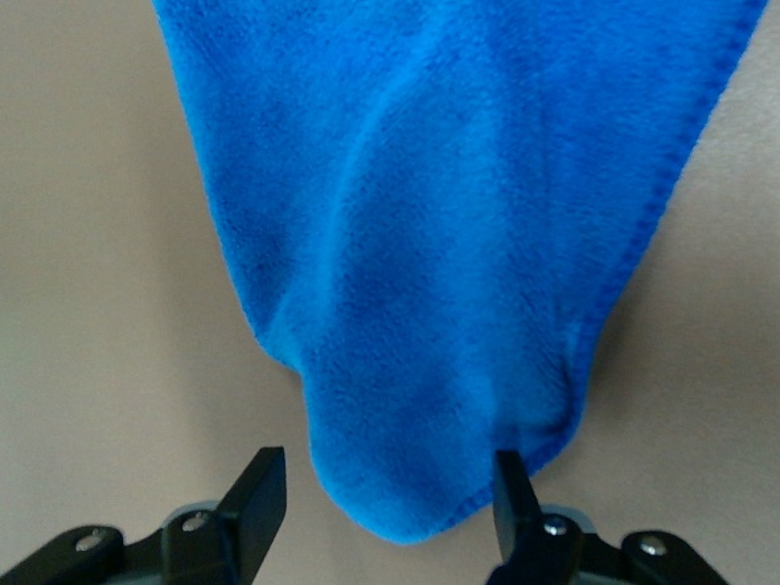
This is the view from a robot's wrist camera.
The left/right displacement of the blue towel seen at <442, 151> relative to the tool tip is 0.6 inches right.
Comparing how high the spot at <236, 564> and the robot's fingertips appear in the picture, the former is lower.
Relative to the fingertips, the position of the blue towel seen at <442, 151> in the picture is higher.
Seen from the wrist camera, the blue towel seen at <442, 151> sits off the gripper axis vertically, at 3.9 inches up.
